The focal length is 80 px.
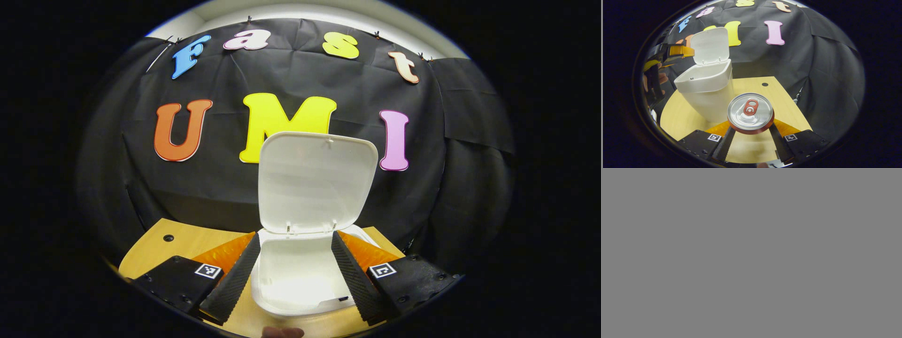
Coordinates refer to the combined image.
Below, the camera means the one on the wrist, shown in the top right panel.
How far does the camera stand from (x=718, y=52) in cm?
27.2

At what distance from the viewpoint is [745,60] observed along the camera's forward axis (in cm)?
58.3

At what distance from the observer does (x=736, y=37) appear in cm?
46.3

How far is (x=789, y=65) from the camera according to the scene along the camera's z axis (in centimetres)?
61.0

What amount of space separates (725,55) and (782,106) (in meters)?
0.441

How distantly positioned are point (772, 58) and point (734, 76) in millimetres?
392

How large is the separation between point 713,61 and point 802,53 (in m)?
0.715

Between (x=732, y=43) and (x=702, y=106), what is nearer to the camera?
(x=702, y=106)

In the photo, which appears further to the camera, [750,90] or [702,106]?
[750,90]

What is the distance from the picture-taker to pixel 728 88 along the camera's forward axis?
240 millimetres

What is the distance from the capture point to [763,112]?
0.311 ft

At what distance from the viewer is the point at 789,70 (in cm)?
64.5

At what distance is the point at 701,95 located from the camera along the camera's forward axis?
0.194 meters

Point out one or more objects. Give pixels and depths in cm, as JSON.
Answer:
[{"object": "bin", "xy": [705, 91], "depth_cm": 18.8}, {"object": "pop can", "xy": [750, 112], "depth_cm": 9.4}, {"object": "desktop", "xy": [785, 102], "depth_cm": 43.7}]

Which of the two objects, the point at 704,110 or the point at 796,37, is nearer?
the point at 704,110

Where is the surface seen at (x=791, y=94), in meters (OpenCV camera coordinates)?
(0.470, 0.107, 0.820)

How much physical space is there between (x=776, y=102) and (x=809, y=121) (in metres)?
0.740

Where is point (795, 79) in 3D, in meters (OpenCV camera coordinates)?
(0.435, -0.090, 0.675)
